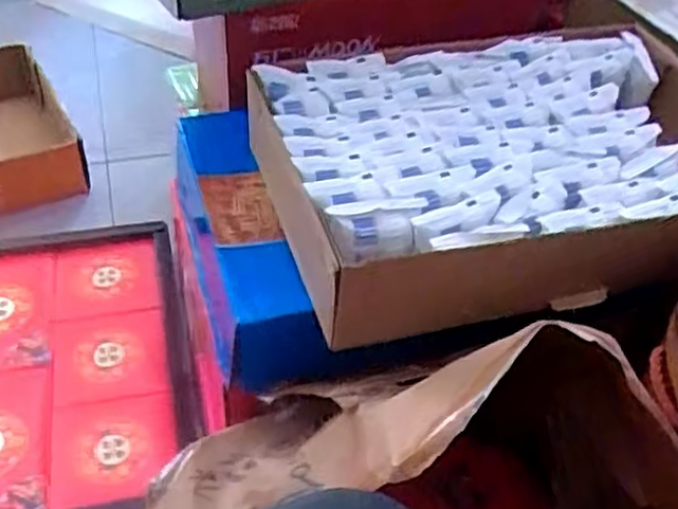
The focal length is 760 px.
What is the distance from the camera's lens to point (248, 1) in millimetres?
831

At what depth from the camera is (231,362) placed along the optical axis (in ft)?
2.211

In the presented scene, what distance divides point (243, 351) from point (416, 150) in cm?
23.8

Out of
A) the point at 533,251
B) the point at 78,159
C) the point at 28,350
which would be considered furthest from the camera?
the point at 78,159

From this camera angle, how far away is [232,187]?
0.787m

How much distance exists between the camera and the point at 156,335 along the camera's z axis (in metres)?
0.914

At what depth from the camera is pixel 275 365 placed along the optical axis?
66.8cm

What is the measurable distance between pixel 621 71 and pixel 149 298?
0.619m

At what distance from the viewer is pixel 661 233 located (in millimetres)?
634

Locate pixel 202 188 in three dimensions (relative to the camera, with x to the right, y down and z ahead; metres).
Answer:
(-0.142, -0.068, 0.792)

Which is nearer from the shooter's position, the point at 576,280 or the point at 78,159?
the point at 576,280

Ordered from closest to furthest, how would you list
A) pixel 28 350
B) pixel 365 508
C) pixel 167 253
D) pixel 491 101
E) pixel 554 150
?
pixel 365 508 < pixel 554 150 < pixel 491 101 < pixel 28 350 < pixel 167 253

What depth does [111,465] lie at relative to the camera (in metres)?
0.787

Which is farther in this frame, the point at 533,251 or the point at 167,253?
the point at 167,253

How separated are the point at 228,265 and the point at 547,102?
36.6 centimetres

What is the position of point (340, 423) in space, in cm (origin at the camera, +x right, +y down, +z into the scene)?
(0.1, 13.2, 59.4)

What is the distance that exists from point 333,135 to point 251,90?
0.108m

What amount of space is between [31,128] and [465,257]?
0.884 meters

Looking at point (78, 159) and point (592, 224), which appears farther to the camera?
point (78, 159)

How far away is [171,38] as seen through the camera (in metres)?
1.518

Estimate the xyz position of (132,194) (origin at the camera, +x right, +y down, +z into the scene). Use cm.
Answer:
(-37.5, -11.0, 138.9)

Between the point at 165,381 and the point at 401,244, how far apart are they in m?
0.405

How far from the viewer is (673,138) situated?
2.367ft
